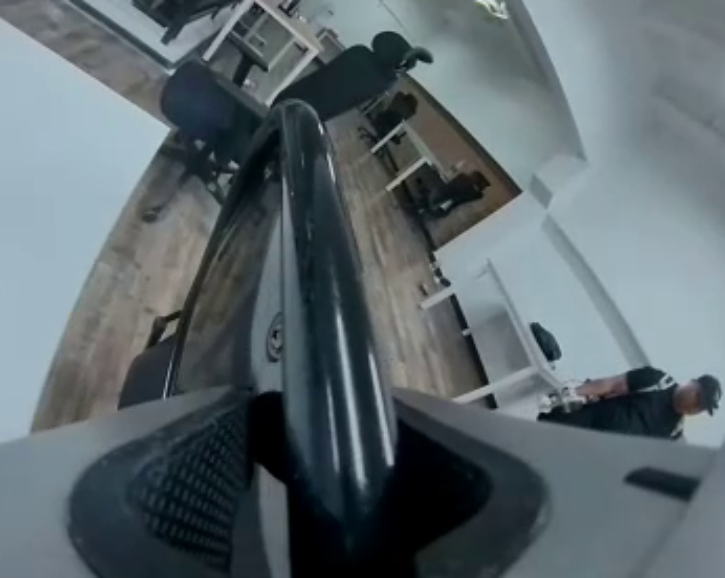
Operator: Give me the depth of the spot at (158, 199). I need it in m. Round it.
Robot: about 1.16 m
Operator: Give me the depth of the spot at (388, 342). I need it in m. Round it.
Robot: about 2.21 m
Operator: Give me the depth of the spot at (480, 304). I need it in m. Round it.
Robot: about 3.66 m
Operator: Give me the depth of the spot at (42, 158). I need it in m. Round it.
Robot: about 0.18 m
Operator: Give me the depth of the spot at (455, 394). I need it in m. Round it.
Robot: about 2.69 m
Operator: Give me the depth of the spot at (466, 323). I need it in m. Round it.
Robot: about 3.73 m
